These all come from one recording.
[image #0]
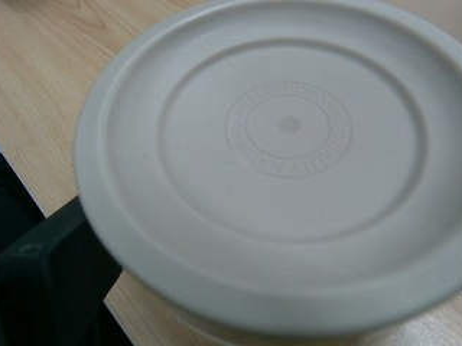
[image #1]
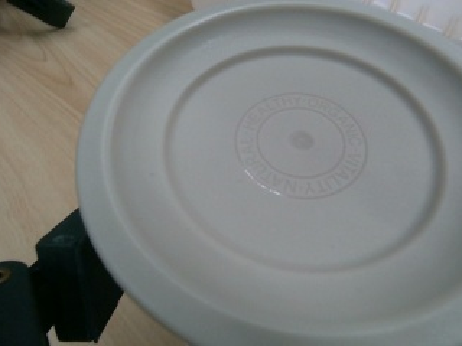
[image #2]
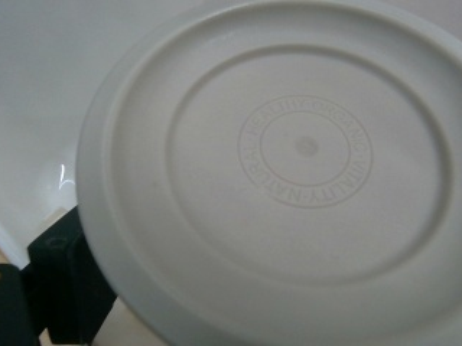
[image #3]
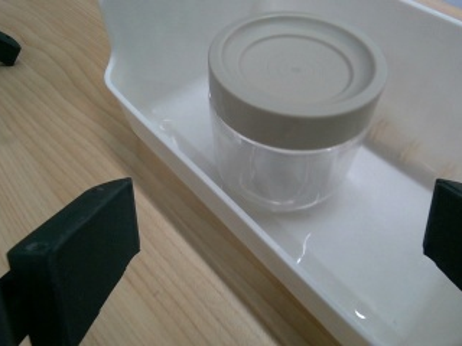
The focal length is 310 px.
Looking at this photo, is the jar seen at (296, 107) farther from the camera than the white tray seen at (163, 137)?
No
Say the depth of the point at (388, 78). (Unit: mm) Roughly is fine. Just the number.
194
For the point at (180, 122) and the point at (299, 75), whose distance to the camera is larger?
point at (180, 122)
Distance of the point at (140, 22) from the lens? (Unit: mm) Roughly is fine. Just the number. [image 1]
275
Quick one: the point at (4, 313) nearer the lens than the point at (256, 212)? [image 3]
Yes
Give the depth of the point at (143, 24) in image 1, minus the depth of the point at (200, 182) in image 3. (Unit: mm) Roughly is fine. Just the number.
119
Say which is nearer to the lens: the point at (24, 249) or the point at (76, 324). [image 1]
point at (76, 324)
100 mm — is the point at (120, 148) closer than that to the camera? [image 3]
No
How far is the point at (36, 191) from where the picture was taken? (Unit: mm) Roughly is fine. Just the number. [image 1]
179
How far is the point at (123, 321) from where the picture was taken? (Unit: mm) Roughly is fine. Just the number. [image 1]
138
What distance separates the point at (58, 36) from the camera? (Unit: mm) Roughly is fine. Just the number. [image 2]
127
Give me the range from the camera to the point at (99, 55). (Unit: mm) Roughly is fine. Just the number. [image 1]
249
